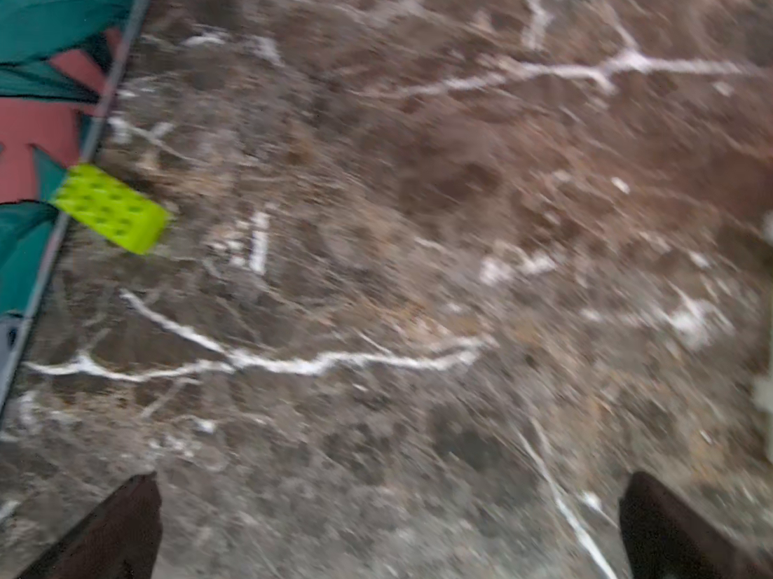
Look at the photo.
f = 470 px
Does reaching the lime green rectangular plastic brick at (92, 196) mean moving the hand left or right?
Left, judging by the image.

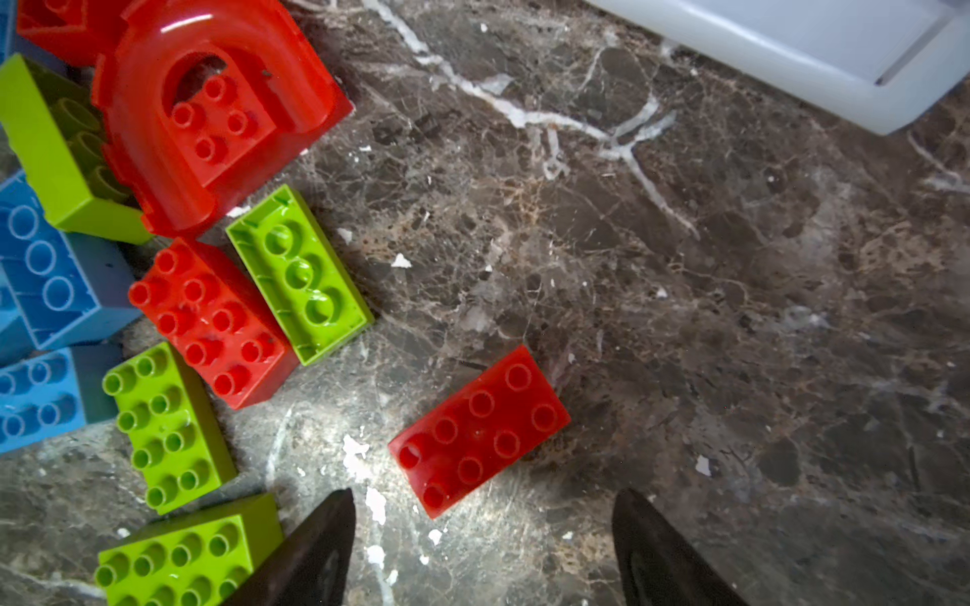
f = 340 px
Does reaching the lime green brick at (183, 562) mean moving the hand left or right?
Left, judging by the image.

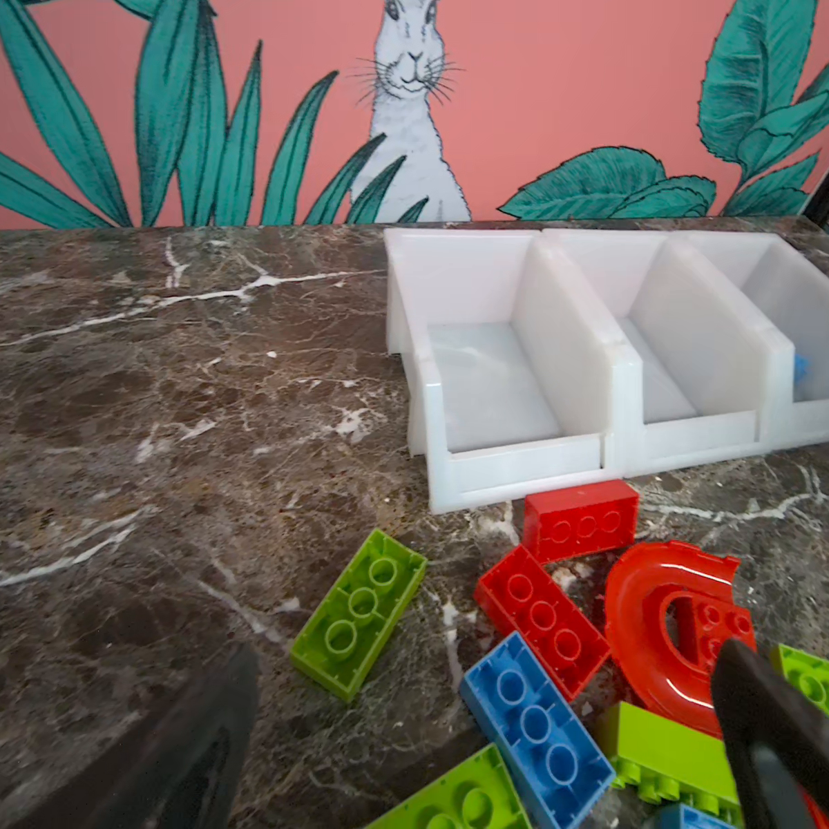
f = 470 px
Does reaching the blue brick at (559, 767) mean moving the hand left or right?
Right, judging by the image.

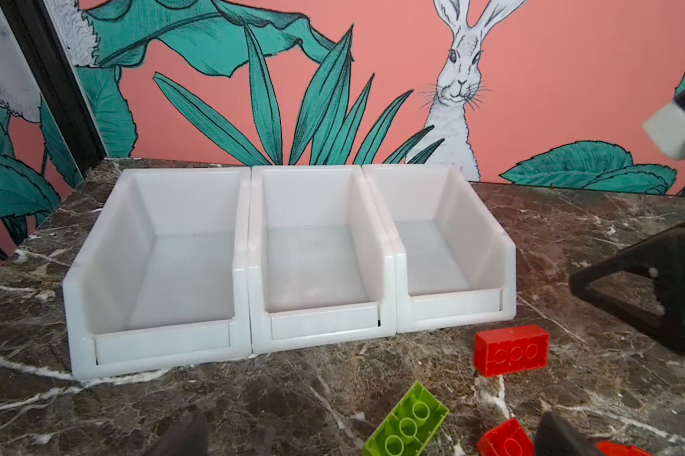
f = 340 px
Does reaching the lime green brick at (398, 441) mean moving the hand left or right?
Right, judging by the image.

